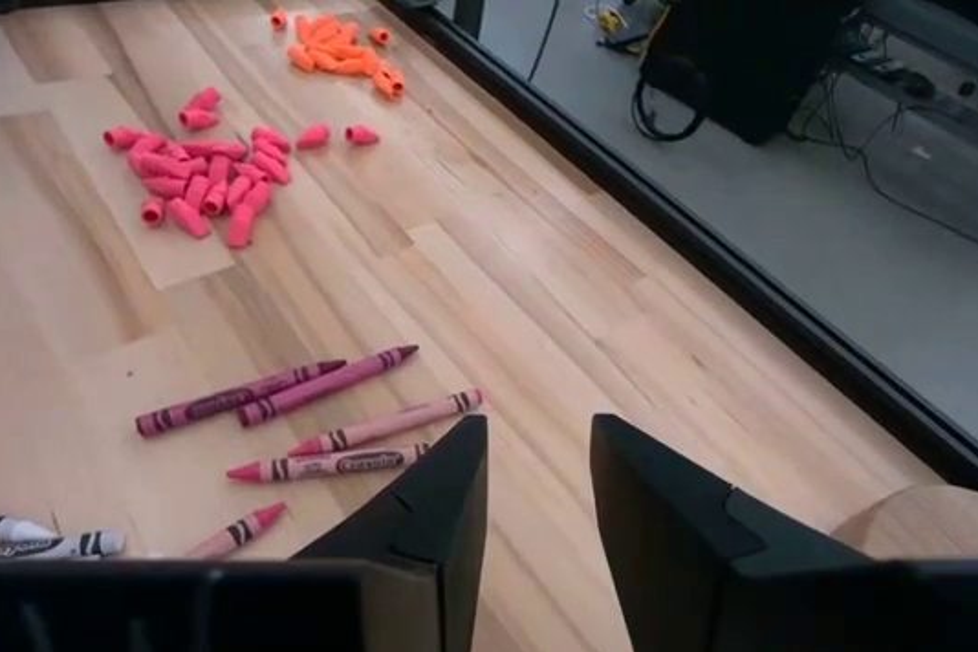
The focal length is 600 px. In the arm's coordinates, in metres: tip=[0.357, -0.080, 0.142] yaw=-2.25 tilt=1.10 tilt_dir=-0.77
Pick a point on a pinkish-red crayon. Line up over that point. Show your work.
Pinkish-red crayon: pixel (233, 537)
Spot straight below the gripper: (451, 648)
Gap right in the image ≈ -0.086 m
Gap up in the image ≈ 0.033 m
Image right, in the arm's axes = (cos(yaw), sin(yaw)) = (cos(-2.25), sin(-2.25)) = (-0.628, -0.778)
Image up, in the arm's axes = (-sin(yaw), cos(yaw)) = (0.778, -0.628)
Move = gap right · image right + gap up · image up = -0.086 · (-0.628, -0.778) + 0.033 · (0.778, -0.628) = (0.080, 0.046) m
Goal = tip + move = (0.357, -0.080) + (0.080, 0.046) = (0.437, -0.034) m
Length of the move = √(0.080² + 0.046²) = 0.092 m
Lined up before the move (within 0.02 m)? 0.092 ≥ 0.02, so no
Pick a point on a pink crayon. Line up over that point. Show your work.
Pink crayon: pixel (369, 431)
Spot straight below the gripper: (451, 648)
Gap right in the image ≈ -0.041 m
Gap up in the image ≈ 0.085 m
Image right, in the arm's axes = (cos(yaw), sin(yaw)) = (cos(-2.25), sin(-2.25)) = (-0.628, -0.778)
Image up, in the arm's axes = (-sin(yaw), cos(yaw)) = (0.778, -0.628)
Move = gap right · image right + gap up · image up = -0.041 · (-0.628, -0.778) + 0.085 · (0.778, -0.628) = (0.092, -0.021) m
Goal = tip + move = (0.357, -0.080) + (0.092, -0.021) = (0.449, -0.101) m
Length of the move = √(0.092² + (-0.021)²) = 0.094 m
Lined up before the move (within 0.02 m)? 0.094 ≥ 0.02, so no
